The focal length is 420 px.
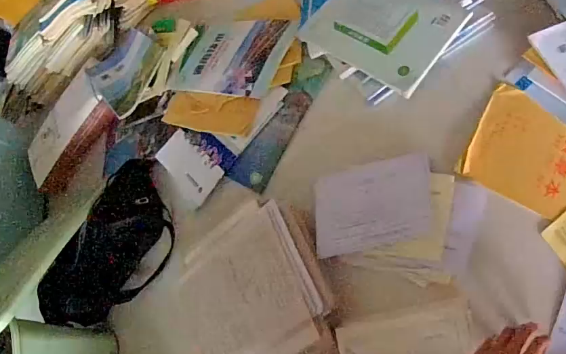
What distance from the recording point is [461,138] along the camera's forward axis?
639 millimetres

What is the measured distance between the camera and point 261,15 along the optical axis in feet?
3.130

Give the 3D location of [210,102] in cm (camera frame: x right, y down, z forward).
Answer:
(-16.7, -16.7, 91.9)

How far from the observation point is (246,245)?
0.708 metres

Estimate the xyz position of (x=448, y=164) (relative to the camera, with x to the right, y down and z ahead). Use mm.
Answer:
(263, -24, 632)

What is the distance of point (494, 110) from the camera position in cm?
63.3

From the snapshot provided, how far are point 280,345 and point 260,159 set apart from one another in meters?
0.355

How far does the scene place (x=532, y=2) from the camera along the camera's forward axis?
0.659 meters

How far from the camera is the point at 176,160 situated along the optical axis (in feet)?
3.025

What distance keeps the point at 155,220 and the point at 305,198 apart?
36.5 centimetres

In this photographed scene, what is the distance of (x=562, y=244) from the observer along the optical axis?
516 millimetres

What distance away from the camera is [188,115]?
0.945 metres

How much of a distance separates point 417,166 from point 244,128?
37.5cm

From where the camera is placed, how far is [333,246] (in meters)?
0.666

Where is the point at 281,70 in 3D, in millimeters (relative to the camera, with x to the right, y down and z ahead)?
(-11, -221, 858)
